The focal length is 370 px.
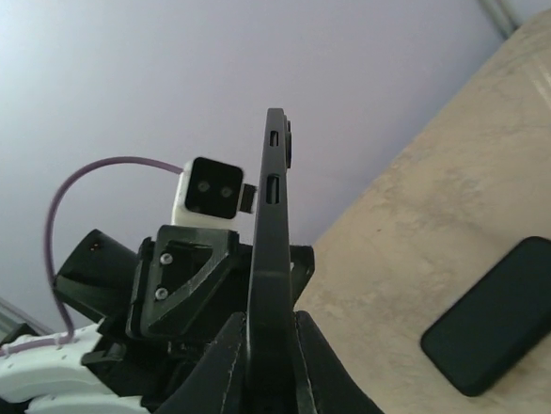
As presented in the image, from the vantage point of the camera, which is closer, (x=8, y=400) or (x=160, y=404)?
(x=160, y=404)

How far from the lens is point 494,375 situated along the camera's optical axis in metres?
0.290

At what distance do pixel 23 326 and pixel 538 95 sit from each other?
74.5cm

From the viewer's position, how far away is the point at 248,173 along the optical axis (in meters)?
0.673

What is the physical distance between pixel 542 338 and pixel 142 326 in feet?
0.973

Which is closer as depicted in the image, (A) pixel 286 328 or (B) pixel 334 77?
(A) pixel 286 328

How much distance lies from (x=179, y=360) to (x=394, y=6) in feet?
2.207

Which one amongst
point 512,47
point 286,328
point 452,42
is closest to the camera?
point 286,328

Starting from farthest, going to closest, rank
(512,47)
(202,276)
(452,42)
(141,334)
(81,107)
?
(452,42) > (512,47) > (81,107) > (141,334) > (202,276)

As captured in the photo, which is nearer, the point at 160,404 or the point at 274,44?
the point at 160,404

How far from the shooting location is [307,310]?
0.549 meters

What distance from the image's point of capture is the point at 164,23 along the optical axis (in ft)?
1.932

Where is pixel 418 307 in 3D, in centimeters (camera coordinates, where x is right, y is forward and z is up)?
(15.5, 40.0, -10.8)

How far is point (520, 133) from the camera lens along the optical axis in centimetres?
47.1

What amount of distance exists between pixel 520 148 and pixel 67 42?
26.24 inches

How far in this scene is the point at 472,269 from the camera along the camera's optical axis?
38.3 centimetres

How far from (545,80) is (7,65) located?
793 mm

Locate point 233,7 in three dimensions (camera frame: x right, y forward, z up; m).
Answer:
(-0.070, 0.605, 0.332)

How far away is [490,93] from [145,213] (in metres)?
0.609

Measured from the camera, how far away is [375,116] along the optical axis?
0.699m

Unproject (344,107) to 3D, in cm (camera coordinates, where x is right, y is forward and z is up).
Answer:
(12.8, 68.3, 18.4)

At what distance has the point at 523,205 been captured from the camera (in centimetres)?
39.0

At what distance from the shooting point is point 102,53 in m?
0.580
